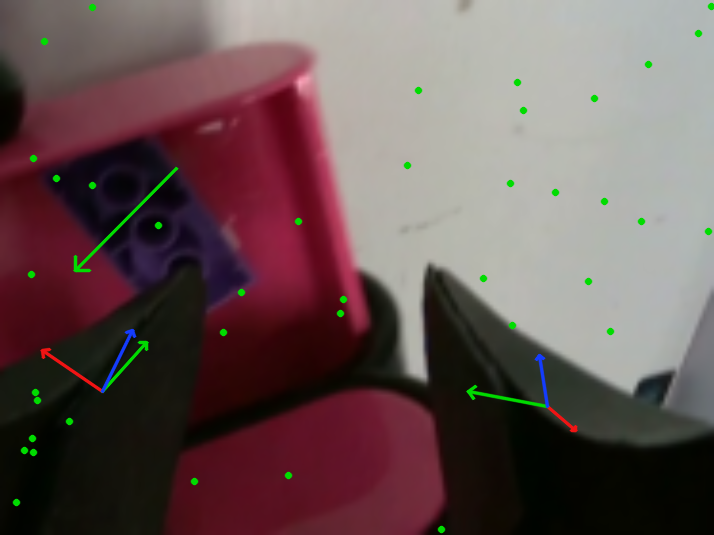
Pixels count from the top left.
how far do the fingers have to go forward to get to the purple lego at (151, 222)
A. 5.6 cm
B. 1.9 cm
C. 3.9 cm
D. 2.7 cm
C
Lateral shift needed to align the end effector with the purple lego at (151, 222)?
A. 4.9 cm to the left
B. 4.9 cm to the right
A
